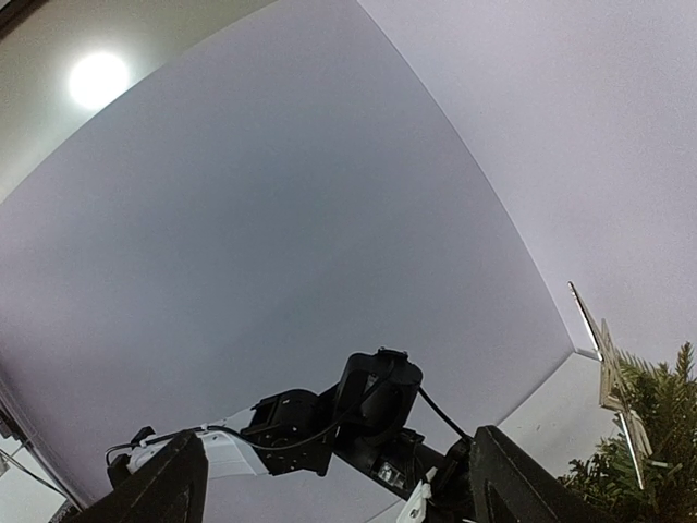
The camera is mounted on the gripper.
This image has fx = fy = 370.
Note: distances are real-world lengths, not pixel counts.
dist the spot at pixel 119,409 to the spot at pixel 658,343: 96.1 cm.
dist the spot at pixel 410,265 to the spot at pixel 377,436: 38.4 cm.
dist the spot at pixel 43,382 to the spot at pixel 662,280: 107.2 cm.
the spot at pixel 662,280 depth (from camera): 40.6 cm.
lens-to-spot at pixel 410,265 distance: 65.3 cm.
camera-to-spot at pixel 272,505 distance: 62.4 cm.
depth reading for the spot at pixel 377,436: 31.2 cm.
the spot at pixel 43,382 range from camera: 53.8 cm.
